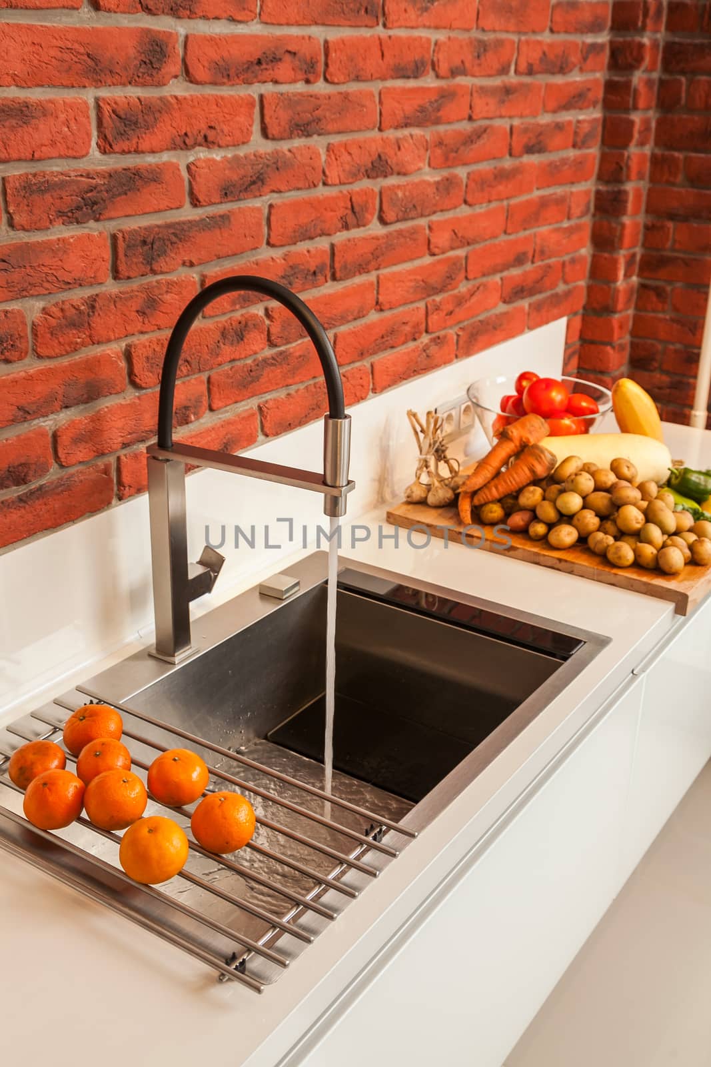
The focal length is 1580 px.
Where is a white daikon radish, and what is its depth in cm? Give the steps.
Location: (615, 449)
Edges: (543, 440), (671, 461)
Size in the image = sqrt((671 - 543)^2 + (461 - 440)^2) = 130 px
Real size: about 18.5 cm
Depth = focal length * real size / size in the image = 1580 * 18.5 / 130 = 224.8 cm
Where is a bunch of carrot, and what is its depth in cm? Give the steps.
Location: (514, 474)
Edges: (460, 513), (547, 427)
Size in the image = sqrt((547 - 460)^2 + (513 - 427)^2) = 122 px
Real size: about 17.2 cm
Depth = focal length * real size / size in the image = 1580 * 17.2 / 122 = 222.8 cm
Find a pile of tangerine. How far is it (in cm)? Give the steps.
Location: (127, 794)
Edges: (16, 751), (246, 841)
Size in the image = sqrt((246 - 16)^2 + (841 - 751)^2) = 247 px
Real size: about 24.7 cm
Depth = focal length * real size / size in the image = 1580 * 24.7 / 247 = 158.0 cm
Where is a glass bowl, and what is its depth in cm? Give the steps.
Location: (506, 387)
Edges: (471, 401), (611, 401)
Size in the image = 611 - 471 = 140 px
Real size: about 21.8 cm
Depth = focal length * real size / size in the image = 1580 * 21.8 / 140 = 246.0 cm
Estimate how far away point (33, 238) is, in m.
1.69
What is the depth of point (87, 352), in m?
1.78
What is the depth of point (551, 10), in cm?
241.9
